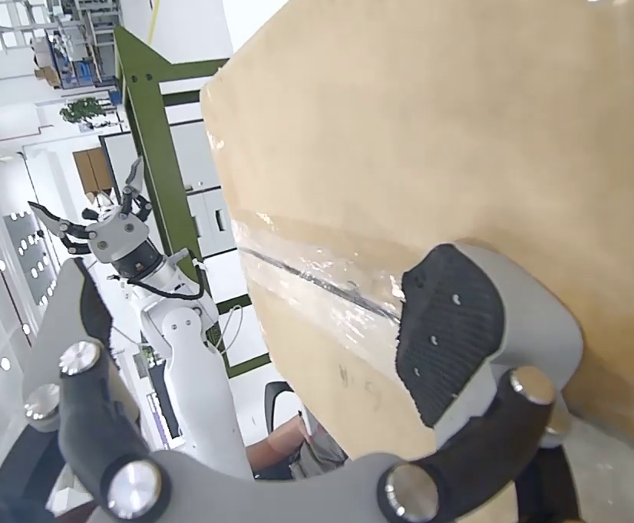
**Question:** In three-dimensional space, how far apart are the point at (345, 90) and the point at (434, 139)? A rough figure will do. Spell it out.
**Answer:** four centimetres

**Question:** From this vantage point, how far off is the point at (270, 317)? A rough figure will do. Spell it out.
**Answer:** twenty-eight centimetres

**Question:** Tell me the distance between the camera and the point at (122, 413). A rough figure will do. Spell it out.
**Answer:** seven centimetres

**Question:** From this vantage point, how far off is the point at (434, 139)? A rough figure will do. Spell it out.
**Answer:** nine centimetres

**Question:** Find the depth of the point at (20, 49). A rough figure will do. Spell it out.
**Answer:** four hundred sixty-two centimetres

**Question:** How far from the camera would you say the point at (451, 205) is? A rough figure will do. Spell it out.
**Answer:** ten centimetres

